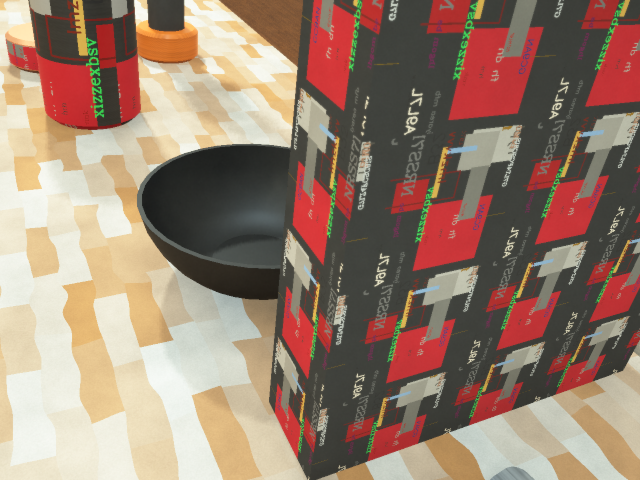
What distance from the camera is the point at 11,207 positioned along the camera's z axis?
45.1cm

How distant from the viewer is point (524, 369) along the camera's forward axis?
0.32 meters

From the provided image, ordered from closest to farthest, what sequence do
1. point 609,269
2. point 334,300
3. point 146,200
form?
point 334,300 < point 609,269 < point 146,200

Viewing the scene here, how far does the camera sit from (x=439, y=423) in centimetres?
31.0

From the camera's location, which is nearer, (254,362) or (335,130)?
(335,130)

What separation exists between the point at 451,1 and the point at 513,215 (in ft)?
0.32

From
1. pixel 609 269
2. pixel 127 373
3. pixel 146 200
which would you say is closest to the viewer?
pixel 609 269

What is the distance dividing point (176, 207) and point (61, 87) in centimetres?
20.8

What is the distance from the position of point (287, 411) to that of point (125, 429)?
3.18 inches

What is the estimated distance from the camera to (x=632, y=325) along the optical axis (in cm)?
34.4

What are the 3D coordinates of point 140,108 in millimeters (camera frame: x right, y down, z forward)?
(-177, -130, 603)

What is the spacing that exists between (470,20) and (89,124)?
46.0 centimetres

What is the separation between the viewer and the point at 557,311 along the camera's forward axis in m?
0.30

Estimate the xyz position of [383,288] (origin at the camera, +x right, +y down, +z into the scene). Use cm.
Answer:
(2.4, 1.8, 23.3)

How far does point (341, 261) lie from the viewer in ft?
0.71

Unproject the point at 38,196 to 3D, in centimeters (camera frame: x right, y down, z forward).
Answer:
(-21.5, -3.3, 46.7)

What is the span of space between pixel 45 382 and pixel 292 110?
0.42m

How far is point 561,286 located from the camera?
0.29 meters

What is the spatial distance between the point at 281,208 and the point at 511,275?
229 millimetres

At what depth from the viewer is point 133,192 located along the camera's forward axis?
487mm

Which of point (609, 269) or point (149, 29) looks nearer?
point (609, 269)

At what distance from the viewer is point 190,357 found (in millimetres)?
346

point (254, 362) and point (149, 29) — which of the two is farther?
point (149, 29)
